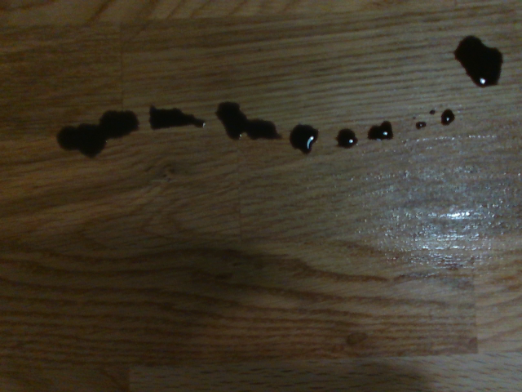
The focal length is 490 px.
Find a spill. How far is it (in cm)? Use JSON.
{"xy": [304, 137], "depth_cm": 20.7}
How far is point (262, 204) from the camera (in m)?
0.21
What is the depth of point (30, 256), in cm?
20.5
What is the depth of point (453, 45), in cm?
20.9
